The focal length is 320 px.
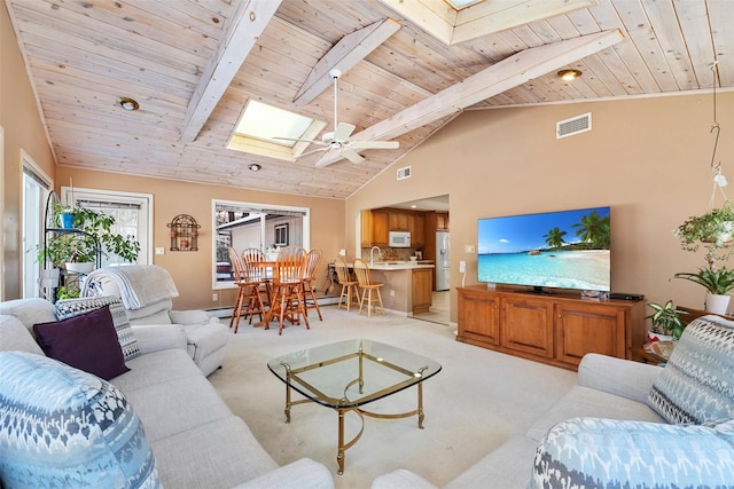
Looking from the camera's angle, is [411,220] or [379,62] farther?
[411,220]

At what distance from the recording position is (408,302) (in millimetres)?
5547

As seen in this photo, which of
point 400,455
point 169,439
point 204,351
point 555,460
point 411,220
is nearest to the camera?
point 555,460

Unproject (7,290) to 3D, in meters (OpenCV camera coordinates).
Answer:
(-2.56, 0.33, 2.28)

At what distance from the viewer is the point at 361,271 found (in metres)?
5.68

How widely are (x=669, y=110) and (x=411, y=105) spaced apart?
255 cm

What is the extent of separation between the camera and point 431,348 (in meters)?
3.72

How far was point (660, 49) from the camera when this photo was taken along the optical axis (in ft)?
7.57

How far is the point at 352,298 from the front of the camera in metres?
6.58

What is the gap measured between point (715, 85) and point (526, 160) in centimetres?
159

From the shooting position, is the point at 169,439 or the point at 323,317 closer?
the point at 169,439

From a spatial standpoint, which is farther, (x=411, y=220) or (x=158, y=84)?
(x=411, y=220)

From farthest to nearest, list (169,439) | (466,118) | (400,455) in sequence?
(466,118), (400,455), (169,439)

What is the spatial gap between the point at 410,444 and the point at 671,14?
9.99ft

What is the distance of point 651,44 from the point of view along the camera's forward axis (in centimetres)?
225

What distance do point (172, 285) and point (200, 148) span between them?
2039 millimetres

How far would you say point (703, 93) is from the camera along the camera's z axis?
2752 millimetres

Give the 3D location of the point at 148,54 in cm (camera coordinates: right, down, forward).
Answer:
(-189, -164, 276)

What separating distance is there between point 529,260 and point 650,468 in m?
3.41

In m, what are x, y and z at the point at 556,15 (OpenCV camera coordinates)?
(1.29, -1.56, 2.17)

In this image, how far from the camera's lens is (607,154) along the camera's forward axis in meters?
3.28

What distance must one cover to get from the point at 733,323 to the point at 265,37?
353 cm

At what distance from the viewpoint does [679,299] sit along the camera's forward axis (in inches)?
114
